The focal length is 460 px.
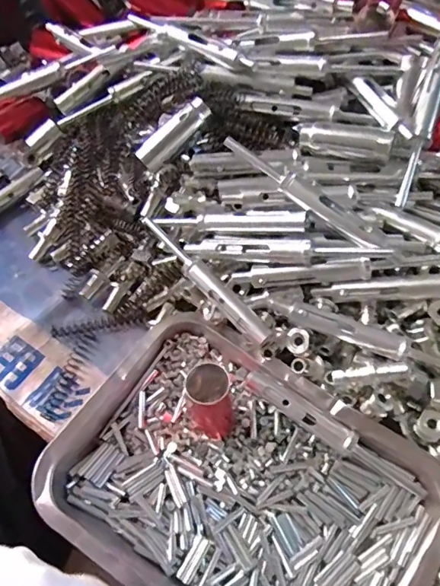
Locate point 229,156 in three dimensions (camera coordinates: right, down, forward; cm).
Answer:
(0.8, -11.2, 37.5)

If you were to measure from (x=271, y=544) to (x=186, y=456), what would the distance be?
81mm

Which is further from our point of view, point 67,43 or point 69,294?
point 67,43

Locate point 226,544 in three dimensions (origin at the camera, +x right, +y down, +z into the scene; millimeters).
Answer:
(4, 169, 307)

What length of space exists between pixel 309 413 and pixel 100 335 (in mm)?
183

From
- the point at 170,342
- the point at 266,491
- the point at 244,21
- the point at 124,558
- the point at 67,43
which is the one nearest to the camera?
the point at 124,558

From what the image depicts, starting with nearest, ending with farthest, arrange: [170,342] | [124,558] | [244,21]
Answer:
[124,558] → [170,342] → [244,21]

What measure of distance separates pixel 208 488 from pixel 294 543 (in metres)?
0.07

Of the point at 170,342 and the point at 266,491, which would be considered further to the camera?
the point at 170,342

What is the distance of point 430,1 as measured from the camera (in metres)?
0.41

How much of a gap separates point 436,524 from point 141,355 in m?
0.24

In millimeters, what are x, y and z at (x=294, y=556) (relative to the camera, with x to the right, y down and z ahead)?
(51, 178, 309)

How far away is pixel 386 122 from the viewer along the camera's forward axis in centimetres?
35.5

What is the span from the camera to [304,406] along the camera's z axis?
0.34 metres

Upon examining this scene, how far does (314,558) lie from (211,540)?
0.234 ft

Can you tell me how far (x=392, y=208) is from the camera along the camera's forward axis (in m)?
0.36

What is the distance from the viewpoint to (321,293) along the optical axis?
354 mm

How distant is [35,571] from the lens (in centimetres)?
21.6

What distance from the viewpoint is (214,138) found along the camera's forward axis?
15.54 inches

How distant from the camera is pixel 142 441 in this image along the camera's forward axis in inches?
13.31

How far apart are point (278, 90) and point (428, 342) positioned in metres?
0.24

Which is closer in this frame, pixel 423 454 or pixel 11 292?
pixel 423 454

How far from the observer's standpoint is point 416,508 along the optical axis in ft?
1.07
